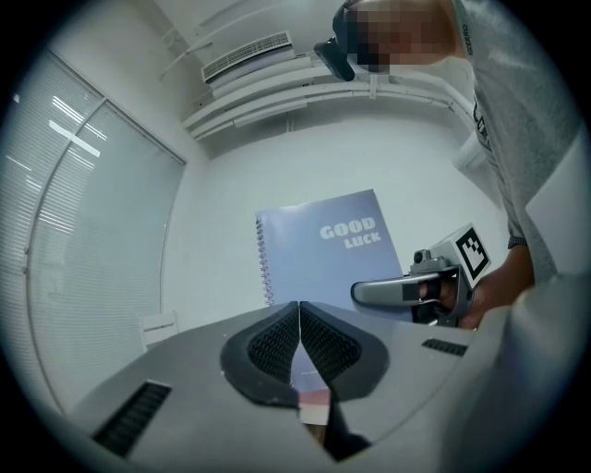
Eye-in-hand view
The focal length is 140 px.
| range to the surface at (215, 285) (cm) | 105 |
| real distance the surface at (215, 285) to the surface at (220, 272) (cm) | 12 |
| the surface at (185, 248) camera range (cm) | 126 |
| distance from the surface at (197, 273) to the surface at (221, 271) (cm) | 31 |
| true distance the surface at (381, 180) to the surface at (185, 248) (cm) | 199 |
